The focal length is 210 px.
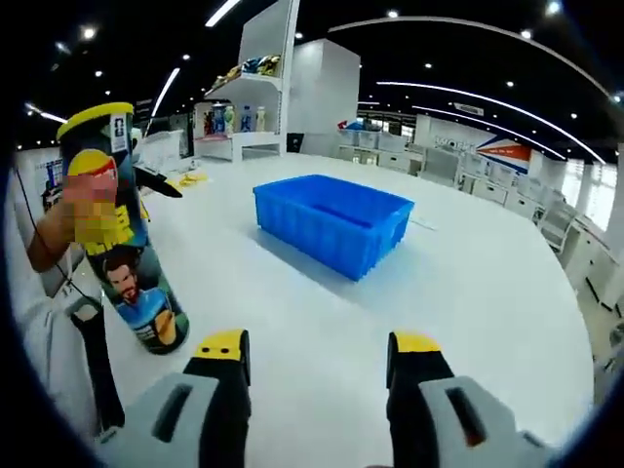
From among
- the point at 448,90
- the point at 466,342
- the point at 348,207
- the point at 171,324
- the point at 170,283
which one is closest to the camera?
the point at 171,324

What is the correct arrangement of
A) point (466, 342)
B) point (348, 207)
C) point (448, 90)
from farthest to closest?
point (448, 90)
point (348, 207)
point (466, 342)

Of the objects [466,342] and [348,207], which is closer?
[466,342]

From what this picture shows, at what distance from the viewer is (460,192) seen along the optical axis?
0.777m

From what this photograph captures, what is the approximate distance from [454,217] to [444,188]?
0.399 metres

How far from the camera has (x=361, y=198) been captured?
377 mm

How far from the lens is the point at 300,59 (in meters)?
2.246

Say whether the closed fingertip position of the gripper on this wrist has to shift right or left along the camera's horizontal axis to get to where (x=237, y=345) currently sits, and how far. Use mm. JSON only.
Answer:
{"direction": "left", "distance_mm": 50}

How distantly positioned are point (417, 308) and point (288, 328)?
0.479 ft

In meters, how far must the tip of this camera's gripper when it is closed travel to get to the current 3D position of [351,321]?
0.078

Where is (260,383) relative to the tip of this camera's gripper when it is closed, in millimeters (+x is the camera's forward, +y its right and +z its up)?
(1, -61, -65)

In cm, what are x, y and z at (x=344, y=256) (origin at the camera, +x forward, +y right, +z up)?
(24.8, 2.7, -2.7)

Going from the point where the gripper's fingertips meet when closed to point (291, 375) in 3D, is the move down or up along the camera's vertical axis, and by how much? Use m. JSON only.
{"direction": "down", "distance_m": 0.061}

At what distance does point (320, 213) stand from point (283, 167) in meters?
0.706

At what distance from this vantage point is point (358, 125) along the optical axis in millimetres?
2499

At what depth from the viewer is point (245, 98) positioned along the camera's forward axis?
3.898ft

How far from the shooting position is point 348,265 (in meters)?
0.247

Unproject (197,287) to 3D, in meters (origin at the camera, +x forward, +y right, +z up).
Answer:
(0.215, -0.155, -0.065)

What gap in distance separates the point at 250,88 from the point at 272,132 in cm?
35.6

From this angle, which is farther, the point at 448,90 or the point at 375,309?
the point at 448,90

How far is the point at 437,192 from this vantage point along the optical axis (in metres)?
0.699

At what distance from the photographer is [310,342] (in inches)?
6.74

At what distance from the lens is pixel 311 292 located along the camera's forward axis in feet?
0.751

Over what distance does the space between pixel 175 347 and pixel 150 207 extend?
0.502 metres

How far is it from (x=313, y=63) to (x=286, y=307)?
320.8cm

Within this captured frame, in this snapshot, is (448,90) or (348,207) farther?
(448,90)

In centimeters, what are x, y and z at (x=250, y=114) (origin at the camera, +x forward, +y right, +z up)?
(121.9, -51.4, 85.4)
